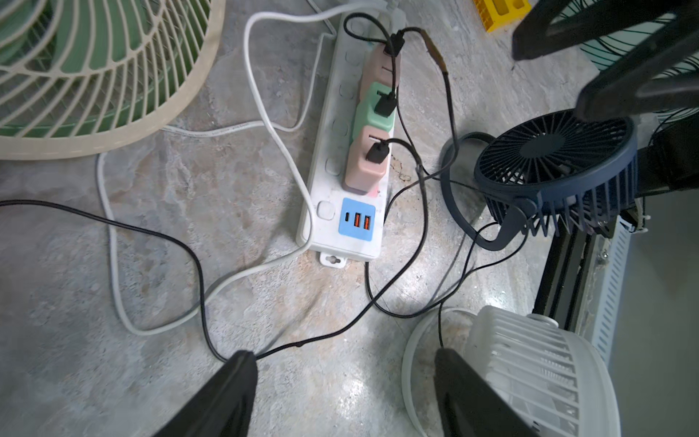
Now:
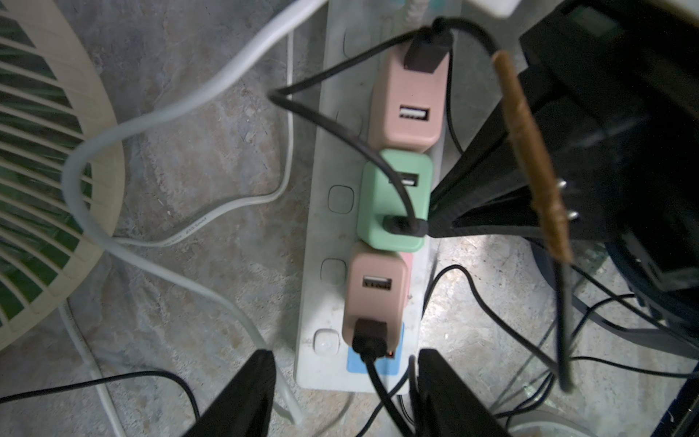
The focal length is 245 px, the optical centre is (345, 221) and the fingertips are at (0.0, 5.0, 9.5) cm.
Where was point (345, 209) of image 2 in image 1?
[342, 133]
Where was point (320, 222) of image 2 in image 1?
[327, 135]
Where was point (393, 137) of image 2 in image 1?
[379, 77]
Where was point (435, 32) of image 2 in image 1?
[398, 37]
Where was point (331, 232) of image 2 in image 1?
[334, 142]
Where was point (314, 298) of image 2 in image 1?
[320, 179]
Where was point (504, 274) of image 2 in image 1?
[429, 209]
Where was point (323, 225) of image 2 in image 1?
[329, 138]
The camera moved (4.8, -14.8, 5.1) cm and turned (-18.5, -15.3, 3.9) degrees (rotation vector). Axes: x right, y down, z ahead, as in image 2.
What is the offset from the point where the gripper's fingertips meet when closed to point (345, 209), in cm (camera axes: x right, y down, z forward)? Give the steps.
Match in image 1: (342, 133)
Lens distortion: small
With the camera's turn undone = (342, 133) rotated by (18.5, 15.3, -3.9) degrees = (405, 20)
Shift in y = 20 − 209 = -189 px
Pixels from centre = 20 − 221 = -201 px
Depth = (focal length × move down − pixels from centre × move ahead) ÷ shift = (245 × (-14.8) − (-201) × 5.1) ÷ (-189) = (-3626 − (-1025.1)) ÷ (-189) = -2600.9 ÷ (-189) = 13.8 cm
Right of the camera = (x − centre x) × depth ÷ focal length = (345 − 345) × 13.8 ÷ 245 = 0.0 cm
Down from the camera = (y − centre y) × depth ÷ focal length = (209 − 221) × 13.8 ÷ 245 = -0.7 cm
From the fingertips = (right, down, depth) − fingertips = (0.0, -0.7, 13.8) − (0.0, 5.0, 9.5) = (0.0, -5.7, 4.3) cm
If I closed now, would that point be between the fingertips? no
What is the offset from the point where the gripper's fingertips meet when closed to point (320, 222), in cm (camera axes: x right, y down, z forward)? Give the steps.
Match in image 1: (327, 135)
Lens distortion: small
With the camera's turn undone = (327, 135) rotated by (18.5, 15.3, -3.9) degrees = (386, 28)
Shift in y = 28 − 222 = -194 px
Pixels from centre = 28 − 221 = -193 px
Depth = (focal length × move down − pixels from centre × move ahead) ÷ shift = (245 × (-14.8) − (-193) × 5.1) ÷ (-194) = (-3626 − (-984.3)) ÷ (-194) = -2641.7 ÷ (-194) = 13.6 cm
Right of the camera = (x − centre x) × depth ÷ focal length = (320 − 345) × 13.6 ÷ 245 = -1.4 cm
Down from the camera = (y − centre y) × depth ÷ focal length = (222 − 221) × 13.6 ÷ 245 = 0.1 cm
From the fingertips = (right, down, depth) − fingertips = (-1.4, 0.1, 13.6) − (0.0, 5.0, 9.5) = (-1.4, -4.9, 4.1) cm
If I closed now, would that point be between the fingertips? no
